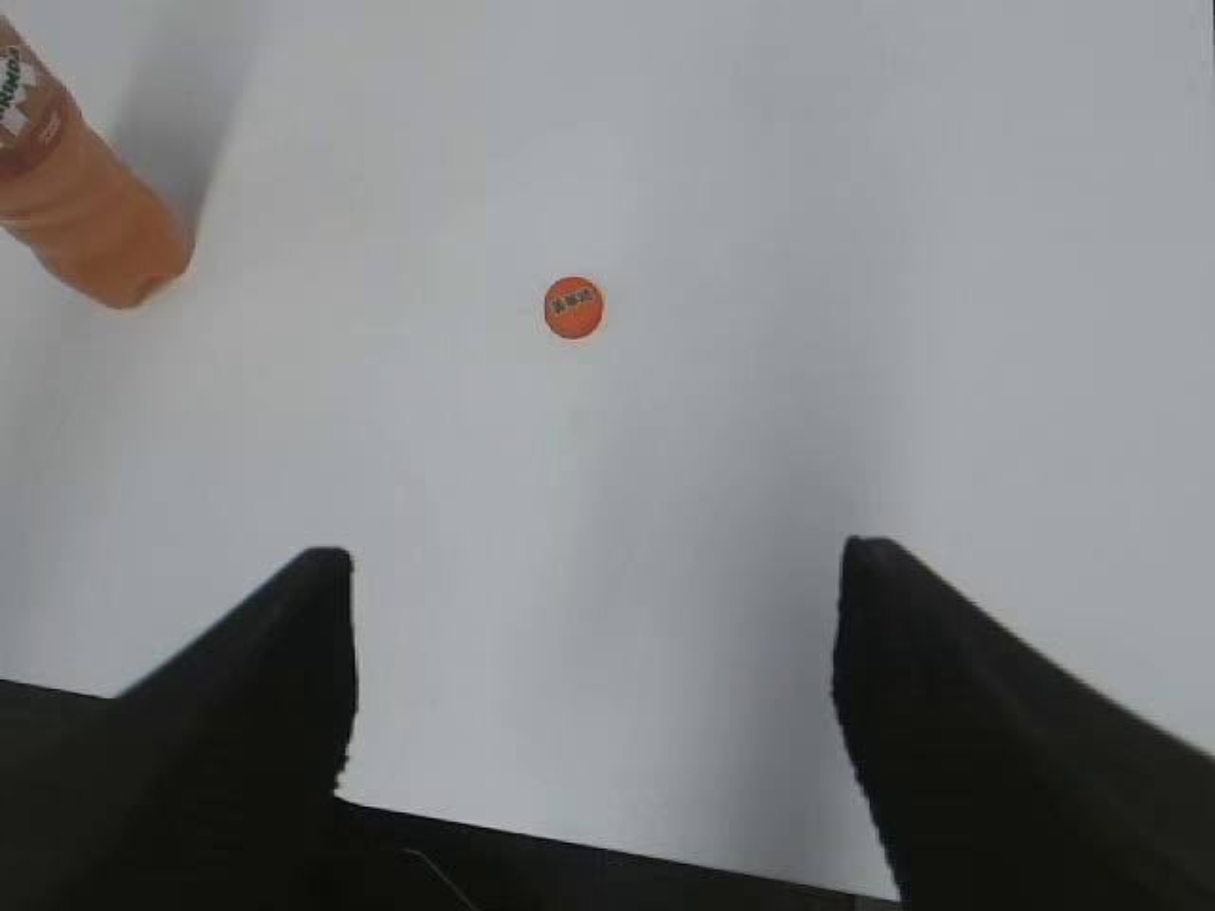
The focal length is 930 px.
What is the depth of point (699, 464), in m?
0.448
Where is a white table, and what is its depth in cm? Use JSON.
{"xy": [855, 285], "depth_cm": 47.6}
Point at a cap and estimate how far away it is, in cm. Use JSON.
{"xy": [572, 306], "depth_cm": 45.8}
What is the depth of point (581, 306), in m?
0.460
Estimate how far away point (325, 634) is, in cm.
10.6
